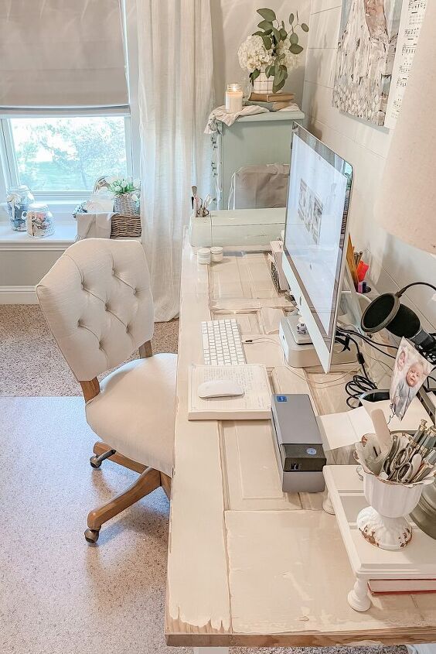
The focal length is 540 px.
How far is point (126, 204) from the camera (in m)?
3.051
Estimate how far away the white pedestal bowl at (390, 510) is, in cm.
79.2
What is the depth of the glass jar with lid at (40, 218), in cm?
320.5
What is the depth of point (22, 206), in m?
3.266
